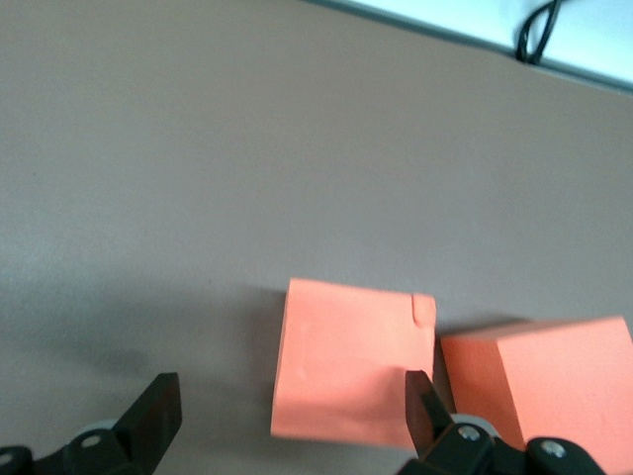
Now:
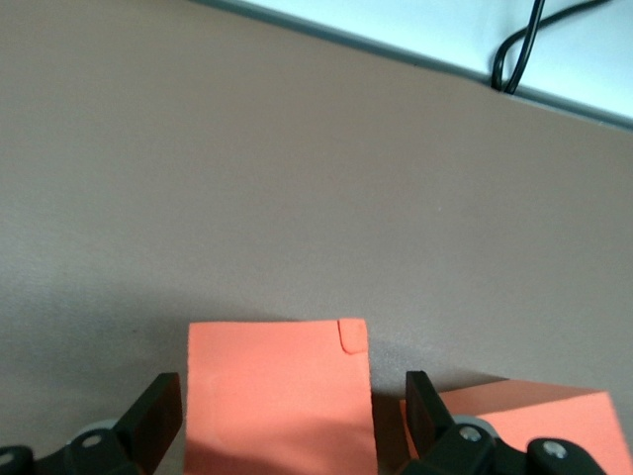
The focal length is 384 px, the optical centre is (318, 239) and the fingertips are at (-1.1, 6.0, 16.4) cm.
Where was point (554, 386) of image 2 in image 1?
[573, 320]
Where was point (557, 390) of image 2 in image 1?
[575, 322]
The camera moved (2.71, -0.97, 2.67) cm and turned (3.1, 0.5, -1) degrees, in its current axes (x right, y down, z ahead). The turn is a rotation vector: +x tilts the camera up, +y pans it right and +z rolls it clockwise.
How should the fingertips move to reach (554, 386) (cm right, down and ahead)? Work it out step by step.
In image 1: (573, 320)
Lens distortion: small
With the camera's turn undone = (573, 320) rotated by (-3.1, -0.5, 1) degrees = (570, 346)
Disparity in y = 346 - 386 = -40 px
Pixels from centre = 346 - 239 = 107 px
Depth = (focal length · move down - pixels from centre · move ahead) / disparity = (384 · (-0.97) - 107 · 2.67) / (-40) = (-372.48 - 285.69) / (-40) = -658.17 / (-40) = 16.5 cm
Right of the camera ≈ 10.3 cm
Down from the camera ≈ 6.4 cm
From the fingertips = (right, down, depth) - fingertips = (10.3, 6.4, 16.5) - (-1.1, 6.0, 16.4) = (11.4, 0.4, 0.1) cm
Would closing now pinch that exact spot? no
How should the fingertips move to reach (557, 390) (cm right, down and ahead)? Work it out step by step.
In image 1: (575, 322)
Lens distortion: small
With the camera's turn undone = (575, 322) rotated by (-3.1, -0.5, 1) degrees = (572, 348)
Disparity in y = 348 - 390 = -42 px
Pixels from centre = 348 - 239 = 109 px
Depth = (focal length · move down - pixels from centre · move ahead) / disparity = (384 · (-0.97) - 109 · 2.67) / (-42) = (-372.48 - 291.03) / (-42) = -663.51 / (-42) = 15.8 cm
Right of the camera = (x - centre x) · depth / focal length = (557 - 318) · 15.8 / 384 = 9.8 cm
Down from the camera = (y - centre y) · depth / focal length = (390 - 239) · 15.8 / 384 = 6.2 cm
From the fingertips = (right, down, depth) - fingertips = (9.8, 6.2, 15.8) - (-1.1, 6.0, 16.4) = (10.9, 0.2, -0.6) cm
Would closing now pinch that exact spot? no
